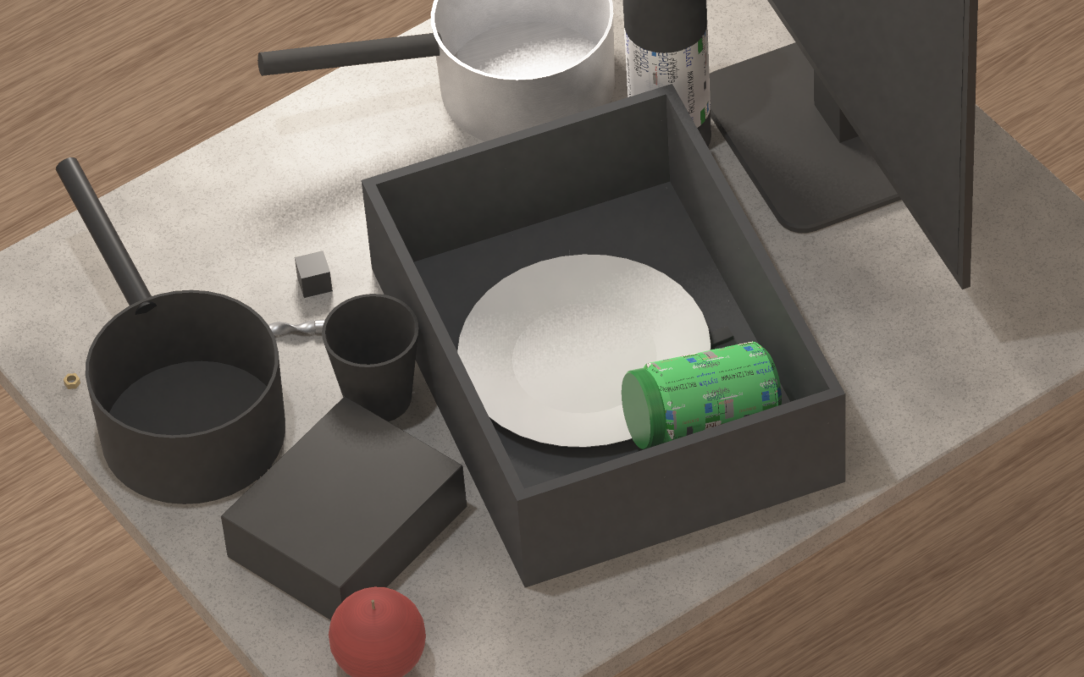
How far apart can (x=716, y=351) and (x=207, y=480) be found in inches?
18.04

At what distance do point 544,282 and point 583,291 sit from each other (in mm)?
36

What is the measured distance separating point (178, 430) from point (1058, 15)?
1589 millimetres

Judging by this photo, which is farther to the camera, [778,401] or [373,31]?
[373,31]

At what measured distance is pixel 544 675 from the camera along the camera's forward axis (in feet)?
13.076

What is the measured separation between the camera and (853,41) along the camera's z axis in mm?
4184

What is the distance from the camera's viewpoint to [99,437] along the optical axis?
4.147 metres

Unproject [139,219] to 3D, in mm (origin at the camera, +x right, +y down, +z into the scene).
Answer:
(-373, -110, 4352)

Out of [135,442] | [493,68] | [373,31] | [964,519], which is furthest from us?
[373,31]

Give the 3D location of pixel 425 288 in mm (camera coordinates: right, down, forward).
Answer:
(-102, -44, 4118)

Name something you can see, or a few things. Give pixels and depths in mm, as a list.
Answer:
- cube (313, 274): 4260 mm
- monitor (861, 116): 4235 mm

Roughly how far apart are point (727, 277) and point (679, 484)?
0.962 ft

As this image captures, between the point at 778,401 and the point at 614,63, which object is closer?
the point at 778,401

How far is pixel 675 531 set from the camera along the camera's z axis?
406.8 cm

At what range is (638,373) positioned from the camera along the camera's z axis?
13.375 feet

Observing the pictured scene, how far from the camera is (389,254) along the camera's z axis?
4.186 m

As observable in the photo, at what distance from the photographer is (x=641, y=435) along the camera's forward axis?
4089mm

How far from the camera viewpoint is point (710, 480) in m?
4.034
